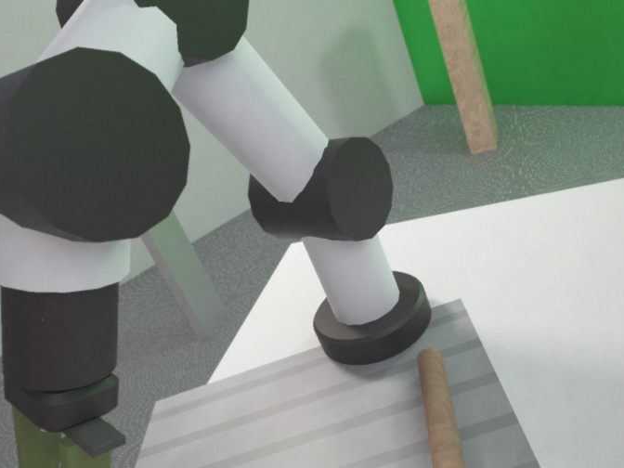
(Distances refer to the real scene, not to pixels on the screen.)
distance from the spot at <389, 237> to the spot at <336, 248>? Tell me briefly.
Somewhere around 27.7 cm.
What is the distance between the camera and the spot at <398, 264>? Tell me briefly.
The camera is 76.8 cm from the spot at <398, 264>.
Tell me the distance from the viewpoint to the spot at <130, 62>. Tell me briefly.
31.6 cm from the camera.
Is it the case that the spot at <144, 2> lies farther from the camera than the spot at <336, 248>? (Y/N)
N
